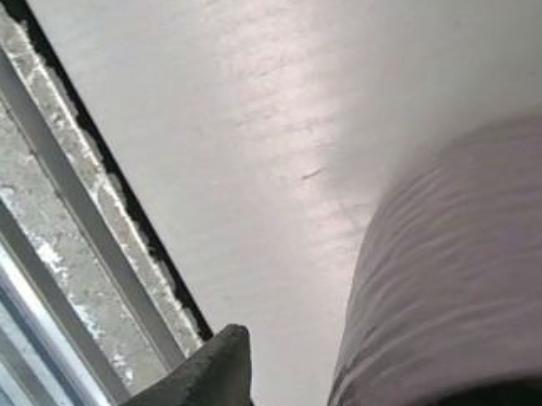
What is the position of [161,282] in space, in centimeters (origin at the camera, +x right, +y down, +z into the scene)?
(-3.3, 2.5, 20.7)

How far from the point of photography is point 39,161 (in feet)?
0.655

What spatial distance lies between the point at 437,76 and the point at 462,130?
0.015 meters

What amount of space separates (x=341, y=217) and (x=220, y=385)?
3.03 inches

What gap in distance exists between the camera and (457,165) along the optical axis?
0.483ft

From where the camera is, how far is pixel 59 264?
215mm

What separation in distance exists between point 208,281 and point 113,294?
3.4 cm

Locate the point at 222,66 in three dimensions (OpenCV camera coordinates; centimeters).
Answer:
(-1.2, -3.4, 17.0)

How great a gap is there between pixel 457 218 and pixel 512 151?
25 millimetres

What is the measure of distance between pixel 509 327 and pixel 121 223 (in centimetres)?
13.4

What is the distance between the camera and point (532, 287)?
0.098 m

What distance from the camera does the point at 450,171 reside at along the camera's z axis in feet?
0.482

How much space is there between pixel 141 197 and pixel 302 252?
49 millimetres

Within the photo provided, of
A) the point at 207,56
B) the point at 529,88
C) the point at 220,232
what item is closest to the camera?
the point at 529,88

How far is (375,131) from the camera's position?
16.5 centimetres

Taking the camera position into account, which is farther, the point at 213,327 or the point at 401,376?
the point at 213,327

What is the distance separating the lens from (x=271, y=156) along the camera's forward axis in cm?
17.7

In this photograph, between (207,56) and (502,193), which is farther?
(207,56)

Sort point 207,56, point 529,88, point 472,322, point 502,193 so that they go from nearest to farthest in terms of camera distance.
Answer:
point 472,322, point 502,193, point 529,88, point 207,56

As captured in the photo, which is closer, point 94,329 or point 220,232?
point 220,232

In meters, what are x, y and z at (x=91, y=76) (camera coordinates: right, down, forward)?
(-0.047, -0.033, 0.183)

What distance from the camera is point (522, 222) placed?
0.114 metres

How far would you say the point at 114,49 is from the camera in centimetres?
17.7
